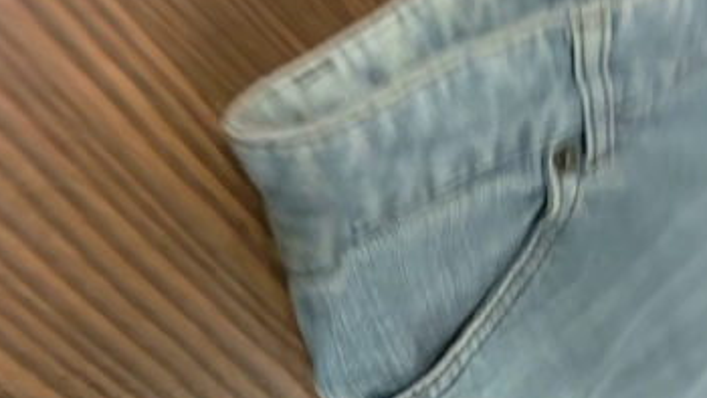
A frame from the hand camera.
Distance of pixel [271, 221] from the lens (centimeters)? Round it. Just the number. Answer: 18
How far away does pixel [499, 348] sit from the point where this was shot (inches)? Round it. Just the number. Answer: 9
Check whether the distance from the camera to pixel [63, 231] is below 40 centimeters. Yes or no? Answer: Yes.
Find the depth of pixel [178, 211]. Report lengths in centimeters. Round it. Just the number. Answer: 17
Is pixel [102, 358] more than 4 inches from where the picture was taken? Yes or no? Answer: Yes.
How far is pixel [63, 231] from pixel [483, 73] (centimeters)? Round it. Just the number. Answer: 13
